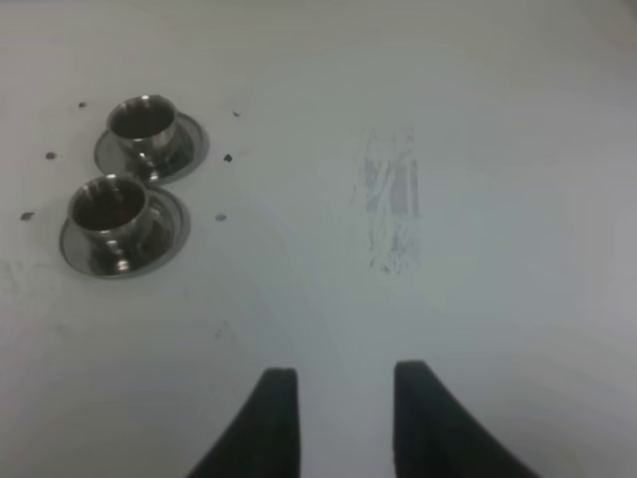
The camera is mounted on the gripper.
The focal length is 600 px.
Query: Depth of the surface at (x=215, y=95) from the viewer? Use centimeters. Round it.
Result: The surface at (x=215, y=95) is at a depth of 59 cm.
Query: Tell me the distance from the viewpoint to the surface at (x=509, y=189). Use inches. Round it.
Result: The z-distance from the camera to the surface at (x=509, y=189) is 19 in.
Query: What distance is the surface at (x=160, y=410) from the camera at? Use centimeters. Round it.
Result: The camera sees the surface at (x=160, y=410) at a depth of 38 cm.
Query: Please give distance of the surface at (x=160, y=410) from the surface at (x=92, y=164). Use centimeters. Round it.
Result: Measured point to point, the surface at (x=160, y=410) and the surface at (x=92, y=164) are 25 cm apart.
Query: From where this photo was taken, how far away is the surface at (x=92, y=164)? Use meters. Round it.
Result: The camera sees the surface at (x=92, y=164) at a depth of 0.53 m.
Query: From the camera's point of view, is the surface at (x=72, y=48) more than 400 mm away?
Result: yes
